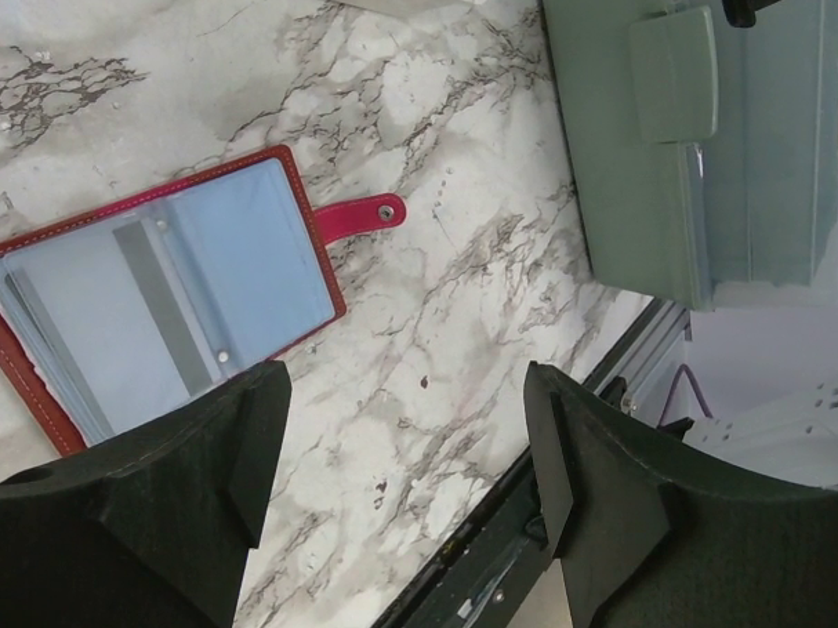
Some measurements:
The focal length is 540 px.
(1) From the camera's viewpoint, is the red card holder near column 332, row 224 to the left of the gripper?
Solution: Yes
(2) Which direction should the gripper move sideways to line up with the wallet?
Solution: Left
